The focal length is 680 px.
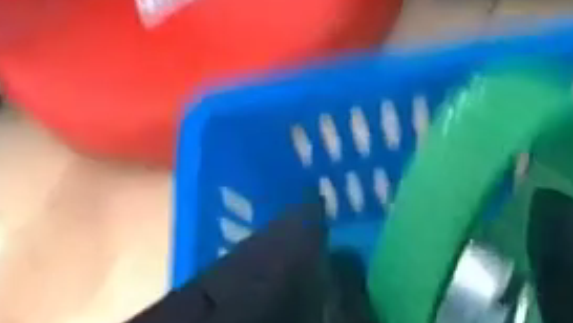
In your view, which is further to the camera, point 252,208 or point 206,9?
point 206,9

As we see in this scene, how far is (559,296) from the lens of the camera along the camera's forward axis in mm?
90

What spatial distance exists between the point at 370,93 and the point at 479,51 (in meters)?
0.024

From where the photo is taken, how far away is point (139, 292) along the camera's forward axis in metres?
0.199

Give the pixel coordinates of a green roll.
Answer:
(487,233)

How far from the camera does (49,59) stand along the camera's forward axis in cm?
20.9

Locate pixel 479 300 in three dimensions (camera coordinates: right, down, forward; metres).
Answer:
(0.042, 0.030, 0.148)

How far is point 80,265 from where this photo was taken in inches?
8.23

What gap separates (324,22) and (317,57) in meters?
0.010

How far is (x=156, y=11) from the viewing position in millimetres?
204

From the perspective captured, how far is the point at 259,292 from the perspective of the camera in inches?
2.88

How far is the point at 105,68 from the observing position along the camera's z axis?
20.2 centimetres

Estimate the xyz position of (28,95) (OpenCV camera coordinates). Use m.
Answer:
(-0.074, -0.020, 0.208)

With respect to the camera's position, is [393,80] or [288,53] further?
[288,53]

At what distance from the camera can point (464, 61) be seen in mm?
131

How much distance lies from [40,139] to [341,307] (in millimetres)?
135

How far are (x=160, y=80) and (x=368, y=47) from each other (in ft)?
0.199

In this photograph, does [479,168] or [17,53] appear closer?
[479,168]
